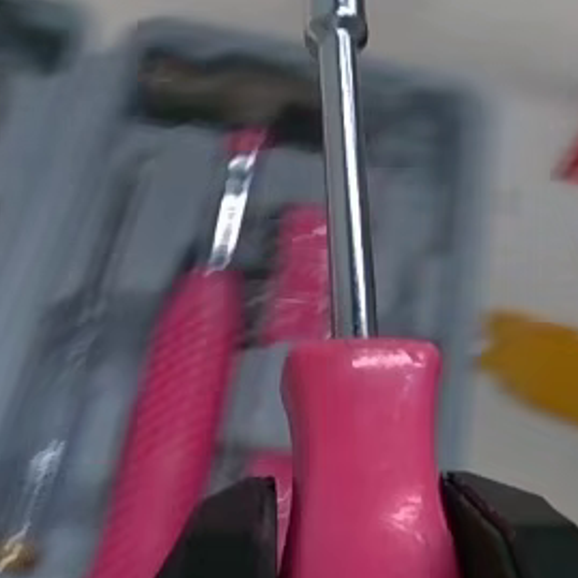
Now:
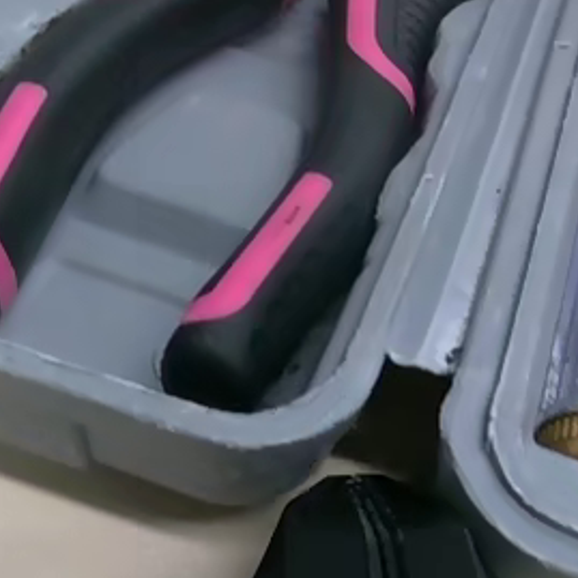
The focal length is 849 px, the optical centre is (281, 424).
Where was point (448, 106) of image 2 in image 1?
out of view
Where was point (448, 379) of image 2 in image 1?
out of view
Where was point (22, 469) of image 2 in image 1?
out of view
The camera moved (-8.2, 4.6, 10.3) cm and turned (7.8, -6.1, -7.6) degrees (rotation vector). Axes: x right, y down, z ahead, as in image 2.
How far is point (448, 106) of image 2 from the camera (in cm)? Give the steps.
Match in image 1: out of view, so can't triangulate
Estimated depth ~ 11.4 cm
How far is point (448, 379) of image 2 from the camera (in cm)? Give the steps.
Match in image 1: out of view, so can't triangulate
Estimated depth ~ 8.7 cm
